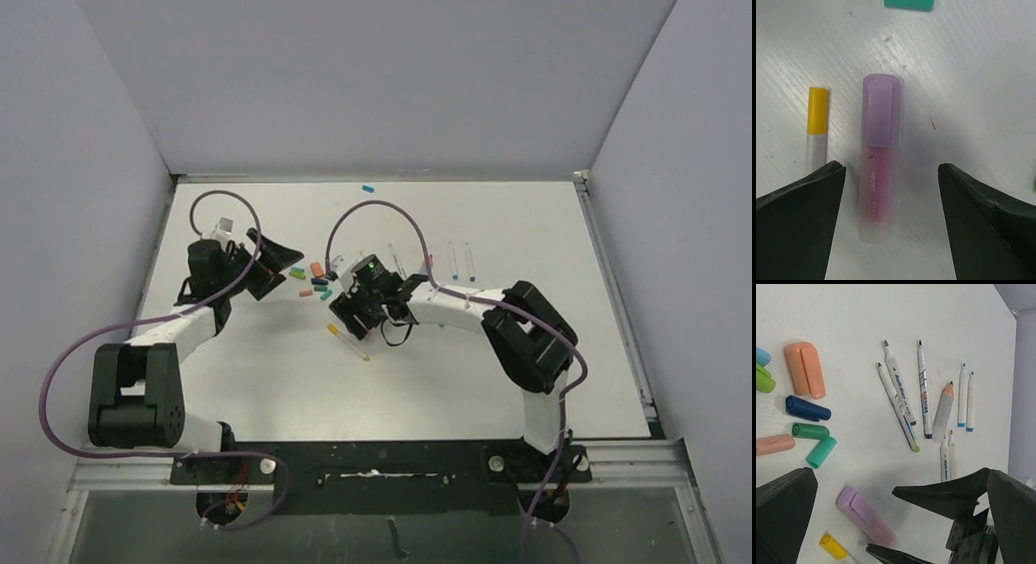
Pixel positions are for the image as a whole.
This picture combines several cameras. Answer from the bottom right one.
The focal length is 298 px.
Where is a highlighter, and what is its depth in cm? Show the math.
Pixel: (853, 505)
Edges: (857, 527), (875, 510)
Size in the image = √((875 - 857)² + (527 - 510)²) = 25 px
Physical size ≈ 2.5 cm
Distance = focal length × physical size / size in the image = 298 × 2.5 / 25 = 29.8 cm
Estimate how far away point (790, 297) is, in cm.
23.2
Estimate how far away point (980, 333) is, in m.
0.584
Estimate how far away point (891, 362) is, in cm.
33.7
